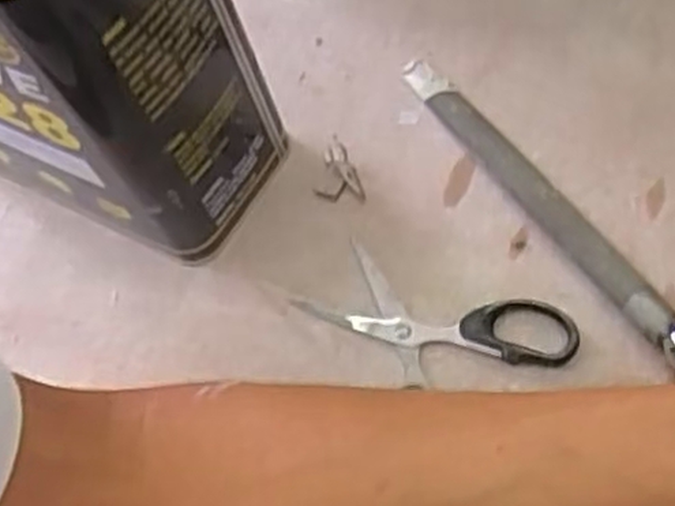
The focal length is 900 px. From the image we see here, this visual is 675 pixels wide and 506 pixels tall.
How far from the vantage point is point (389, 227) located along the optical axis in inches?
17.65

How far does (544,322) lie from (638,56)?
0.168m

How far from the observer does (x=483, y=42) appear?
49.0cm

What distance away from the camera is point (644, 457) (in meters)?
0.286

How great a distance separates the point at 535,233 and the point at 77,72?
0.215 meters

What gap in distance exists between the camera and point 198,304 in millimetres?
447

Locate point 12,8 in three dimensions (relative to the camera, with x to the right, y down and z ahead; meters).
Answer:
(-0.097, -0.075, 0.299)

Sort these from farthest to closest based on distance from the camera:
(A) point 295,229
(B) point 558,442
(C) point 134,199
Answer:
(A) point 295,229
(C) point 134,199
(B) point 558,442

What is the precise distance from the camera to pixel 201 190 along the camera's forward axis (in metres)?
0.418

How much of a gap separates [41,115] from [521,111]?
22.9 cm

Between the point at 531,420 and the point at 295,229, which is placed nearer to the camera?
the point at 531,420

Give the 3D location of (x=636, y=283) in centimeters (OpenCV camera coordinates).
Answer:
(13.7, 1.4, 39.8)

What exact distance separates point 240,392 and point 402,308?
12.9 cm

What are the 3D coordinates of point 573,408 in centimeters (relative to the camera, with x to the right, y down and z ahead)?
(7.9, 5.2, 29.4)

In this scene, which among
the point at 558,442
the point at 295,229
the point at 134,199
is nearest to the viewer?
the point at 558,442

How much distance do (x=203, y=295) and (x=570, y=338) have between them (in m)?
0.176

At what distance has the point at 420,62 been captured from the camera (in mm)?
483

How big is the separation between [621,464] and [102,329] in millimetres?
266

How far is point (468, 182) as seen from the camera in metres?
0.451

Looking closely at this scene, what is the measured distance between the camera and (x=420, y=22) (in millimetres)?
504

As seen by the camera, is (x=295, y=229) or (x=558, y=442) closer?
(x=558, y=442)

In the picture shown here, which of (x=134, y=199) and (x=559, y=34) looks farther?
(x=559, y=34)

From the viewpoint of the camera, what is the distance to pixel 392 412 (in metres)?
0.304
